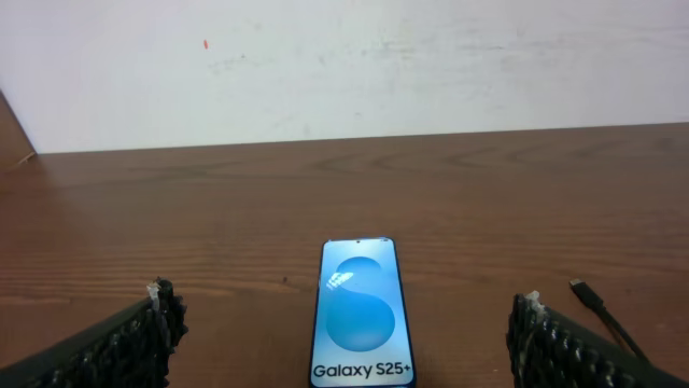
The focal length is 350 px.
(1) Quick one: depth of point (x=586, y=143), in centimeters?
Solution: ~55.4 centimeters
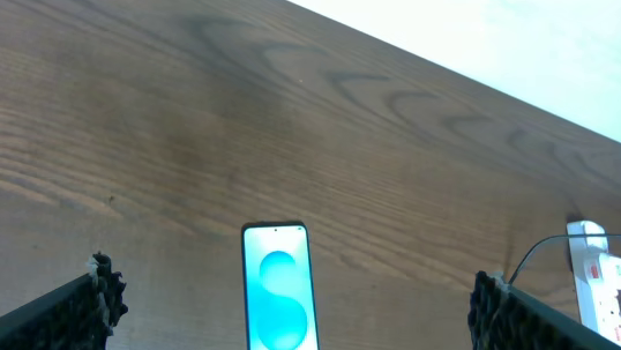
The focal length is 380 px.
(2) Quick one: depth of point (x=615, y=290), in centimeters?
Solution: ~58.5 centimeters
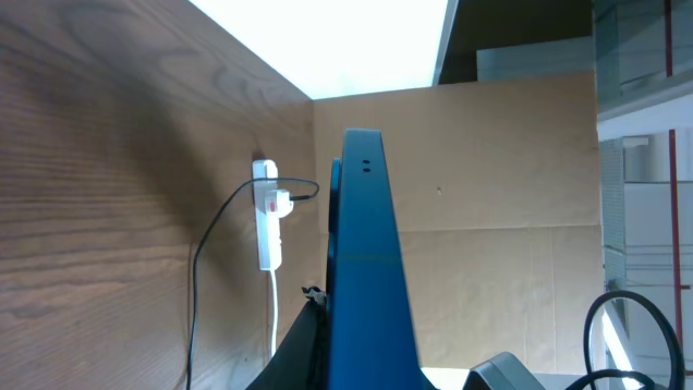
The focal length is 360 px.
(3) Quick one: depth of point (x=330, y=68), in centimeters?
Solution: ~80.6 centimeters
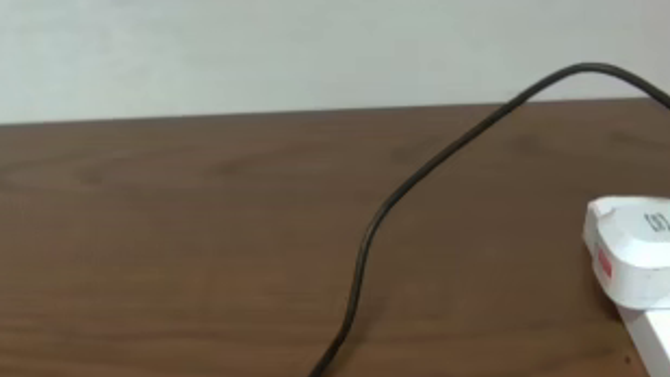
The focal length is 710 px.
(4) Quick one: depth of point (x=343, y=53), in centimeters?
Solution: ~60.1 centimeters
